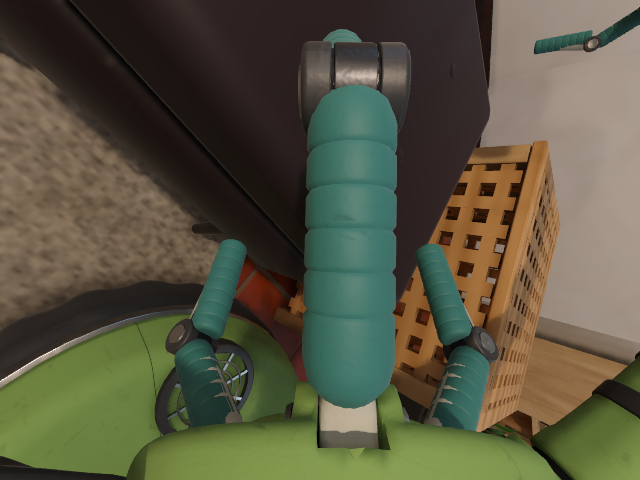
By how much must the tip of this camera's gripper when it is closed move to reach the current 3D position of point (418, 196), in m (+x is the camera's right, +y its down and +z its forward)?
(0.084, -0.024, 0.135)

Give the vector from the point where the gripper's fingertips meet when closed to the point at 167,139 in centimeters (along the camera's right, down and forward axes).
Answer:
(-11.2, -5.4, 7.3)

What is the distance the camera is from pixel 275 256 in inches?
12.28

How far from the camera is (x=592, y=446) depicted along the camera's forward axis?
0.196 meters

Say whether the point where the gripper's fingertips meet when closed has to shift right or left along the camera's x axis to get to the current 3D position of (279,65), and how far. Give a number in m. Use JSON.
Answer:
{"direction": "left", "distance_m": 0.026}

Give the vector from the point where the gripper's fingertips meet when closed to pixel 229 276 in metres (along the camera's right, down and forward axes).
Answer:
(-0.047, 0.032, 0.002)

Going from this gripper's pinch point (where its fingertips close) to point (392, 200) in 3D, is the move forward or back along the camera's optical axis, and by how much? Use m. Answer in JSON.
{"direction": "back", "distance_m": 0.089}

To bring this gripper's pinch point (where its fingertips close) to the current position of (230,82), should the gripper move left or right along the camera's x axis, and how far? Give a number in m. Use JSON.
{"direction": "left", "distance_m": 0.047}

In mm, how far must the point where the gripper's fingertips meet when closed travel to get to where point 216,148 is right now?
88

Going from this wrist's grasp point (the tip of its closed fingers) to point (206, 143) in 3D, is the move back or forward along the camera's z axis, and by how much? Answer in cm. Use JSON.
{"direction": "forward", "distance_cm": 4.4}

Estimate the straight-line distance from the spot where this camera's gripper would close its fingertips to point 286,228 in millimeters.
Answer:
96

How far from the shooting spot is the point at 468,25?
285 millimetres

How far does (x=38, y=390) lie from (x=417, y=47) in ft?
1.592

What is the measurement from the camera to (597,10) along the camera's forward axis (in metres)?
1.109

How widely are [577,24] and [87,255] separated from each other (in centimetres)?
179.1

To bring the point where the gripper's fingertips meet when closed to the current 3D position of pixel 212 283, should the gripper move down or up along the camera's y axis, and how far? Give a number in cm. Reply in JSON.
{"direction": "down", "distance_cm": 3.5}

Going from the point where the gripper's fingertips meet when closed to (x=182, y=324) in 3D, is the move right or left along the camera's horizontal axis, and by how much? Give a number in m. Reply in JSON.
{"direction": "left", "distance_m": 0.061}

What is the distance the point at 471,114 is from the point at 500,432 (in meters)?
1.168

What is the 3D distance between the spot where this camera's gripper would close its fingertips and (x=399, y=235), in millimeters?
138

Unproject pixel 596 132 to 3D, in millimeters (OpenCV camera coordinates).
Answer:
(1103, -429, 1161)
